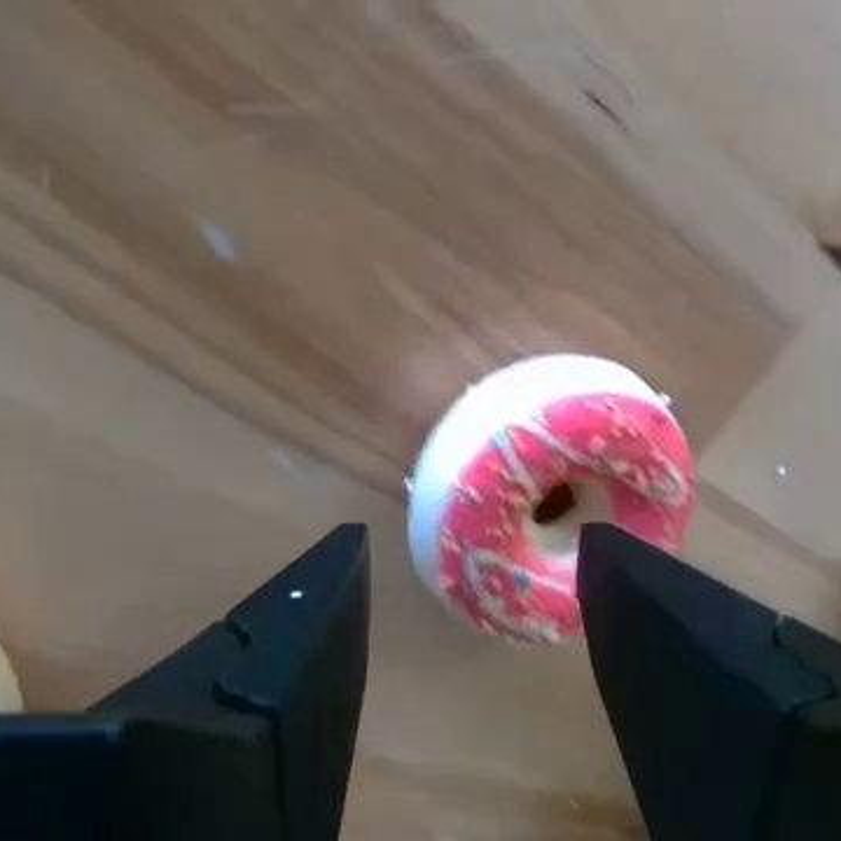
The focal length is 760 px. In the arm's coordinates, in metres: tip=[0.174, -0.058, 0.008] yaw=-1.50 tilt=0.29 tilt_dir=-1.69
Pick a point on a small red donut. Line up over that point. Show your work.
Small red donut: at (554, 526)
Spot straight below the gripper: (478, 533)
Offset right in the picture ≈ 0.017 m
Offset up in the picture ≈ -0.006 m
Picture right, in the arm's axes = (cos(yaw), sin(yaw)) = (cos(-1.50), sin(-1.50)) = (0.071, -0.997)
Picture up, in the arm's axes = (-sin(yaw), cos(yaw)) = (0.997, 0.071)
Move = offset right × picture right + offset up × picture up = 0.017 × (0.071, -0.997) + (-0.006) × (0.997, 0.071) = (-0.005, -0.017) m
Target = tip + move = (0.174, -0.058) + (-0.005, -0.017) = (0.169, -0.075) m
Length of the move = √((-0.005)² + (-0.017)²) = 0.018 m
Lined up already (within 0.02 m)? 0.018 < 0.02, so yes
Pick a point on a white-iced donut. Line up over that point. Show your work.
White-iced donut: at (459, 454)
Spot straight below the gripper: (478, 533)
Offset right in the picture ≈ 0.000 m
Offset up in the picture ≈ 0.010 m
Picture right, in the arm's axes = (cos(yaw), sin(yaw)) = (cos(-1.50), sin(-1.50)) = (0.071, -0.997)
Picture up, in the arm's axes = (-sin(yaw), cos(yaw)) = (0.997, 0.071)
Move = offset right × picture right + offset up × picture up = 0.000 × (0.071, -0.997) + 0.010 × (0.997, 0.071) = (0.010, 0.001) m
Target = tip + move = (0.174, -0.058) + (0.010, 0.001) = (0.184, -0.057) m
Length of the move = √(0.010² + 0.001²) = 0.010 m
Lined up already (within 0.02 m)? 0.010 < 0.02, so yes
